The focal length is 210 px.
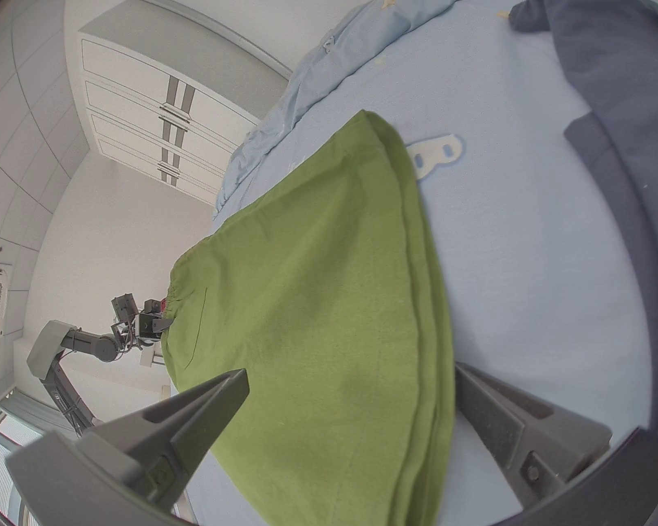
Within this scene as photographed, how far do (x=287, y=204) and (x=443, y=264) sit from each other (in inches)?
5.04

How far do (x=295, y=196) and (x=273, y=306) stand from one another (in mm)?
85

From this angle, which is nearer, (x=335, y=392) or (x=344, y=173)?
(x=335, y=392)

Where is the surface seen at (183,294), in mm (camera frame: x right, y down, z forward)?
(-259, 55, 333)

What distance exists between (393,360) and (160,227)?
10.776ft

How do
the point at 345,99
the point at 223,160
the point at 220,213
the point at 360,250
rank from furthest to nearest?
1. the point at 223,160
2. the point at 220,213
3. the point at 345,99
4. the point at 360,250

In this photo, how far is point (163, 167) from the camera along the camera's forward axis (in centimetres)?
167.9

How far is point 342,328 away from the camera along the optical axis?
0.356ft

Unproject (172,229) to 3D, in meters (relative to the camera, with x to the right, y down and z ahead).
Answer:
(-2.116, -0.454, 2.474)

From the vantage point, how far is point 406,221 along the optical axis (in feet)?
0.352

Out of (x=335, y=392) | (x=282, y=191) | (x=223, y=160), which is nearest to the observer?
(x=335, y=392)

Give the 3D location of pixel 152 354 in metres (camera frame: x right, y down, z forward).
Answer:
(-2.648, 1.335, 2.455)

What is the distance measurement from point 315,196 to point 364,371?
11.8 cm

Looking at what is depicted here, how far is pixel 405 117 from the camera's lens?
14.7 cm

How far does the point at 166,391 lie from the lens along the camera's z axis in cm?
226.9

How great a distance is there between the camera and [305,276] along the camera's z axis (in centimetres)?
13.3

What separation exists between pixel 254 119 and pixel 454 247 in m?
1.418

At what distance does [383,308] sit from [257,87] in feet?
5.195

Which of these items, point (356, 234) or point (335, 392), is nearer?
point (335, 392)

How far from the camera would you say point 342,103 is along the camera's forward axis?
27.6cm

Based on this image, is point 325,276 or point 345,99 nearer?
point 325,276

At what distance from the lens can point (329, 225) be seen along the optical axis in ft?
0.433

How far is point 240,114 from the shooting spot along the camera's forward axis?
1.063m
